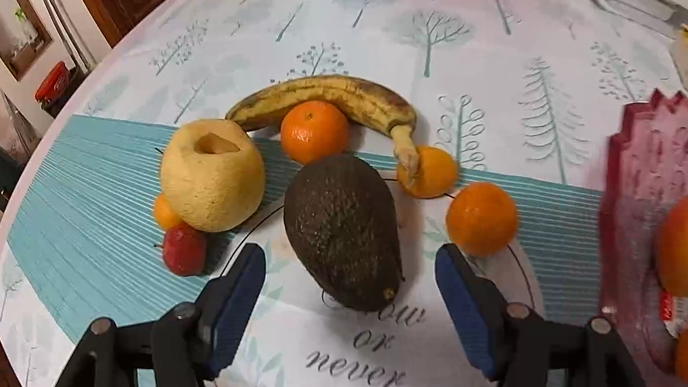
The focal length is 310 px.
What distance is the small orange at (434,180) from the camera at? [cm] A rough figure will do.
17 centimeters

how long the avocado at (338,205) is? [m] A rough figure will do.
0.07 meters

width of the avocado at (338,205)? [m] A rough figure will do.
0.05 meters

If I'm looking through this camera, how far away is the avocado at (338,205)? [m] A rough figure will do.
0.14 meters

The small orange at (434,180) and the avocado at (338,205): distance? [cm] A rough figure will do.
6 centimeters

